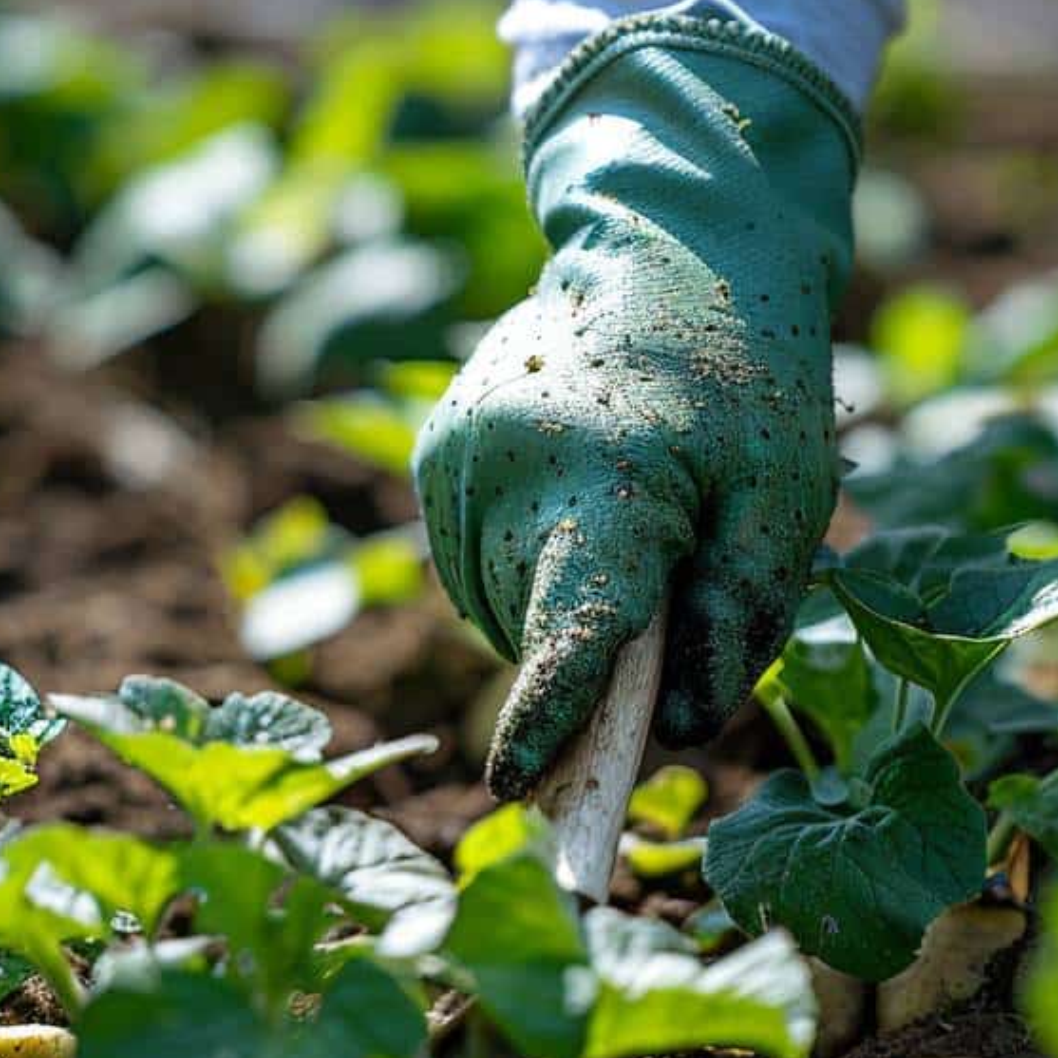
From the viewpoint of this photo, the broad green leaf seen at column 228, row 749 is 88.6cm away.
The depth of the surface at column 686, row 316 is 103.1cm.
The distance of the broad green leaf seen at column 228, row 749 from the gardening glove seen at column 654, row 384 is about 19.1cm.
